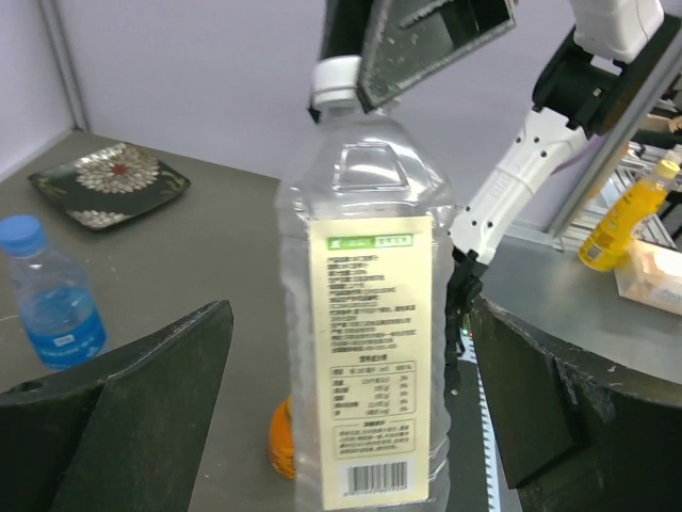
Counting pixel columns from the left edge, does the blue-tinted bottle near 55,303 come after the middle column?
no
Was the camera aimed too far right to have the blue cap near 22,237 centred?
yes
After a vertical cut through the gripper's center, which piece, right or left, should I keep to get rid of the blue-tinted bottle near 55,303?
right
